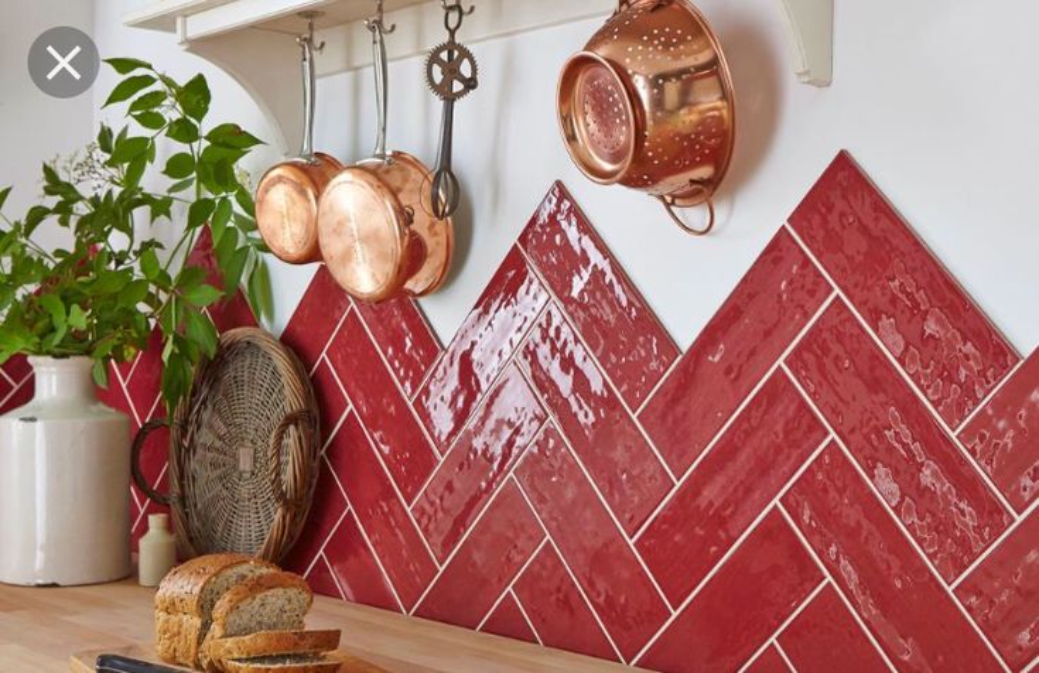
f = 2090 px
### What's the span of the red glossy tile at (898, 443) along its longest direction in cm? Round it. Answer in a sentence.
I'd say 31 centimetres.

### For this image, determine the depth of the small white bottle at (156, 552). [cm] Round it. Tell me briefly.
305 centimetres or so.

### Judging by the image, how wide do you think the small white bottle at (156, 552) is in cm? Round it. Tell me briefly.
Maybe 6 centimetres.

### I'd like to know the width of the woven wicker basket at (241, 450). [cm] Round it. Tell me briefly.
Best guess: 32 centimetres.

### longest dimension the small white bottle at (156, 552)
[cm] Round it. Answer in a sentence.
I'd guess 11 centimetres.

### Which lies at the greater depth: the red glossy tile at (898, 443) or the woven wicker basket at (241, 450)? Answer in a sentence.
The woven wicker basket lies farther out.

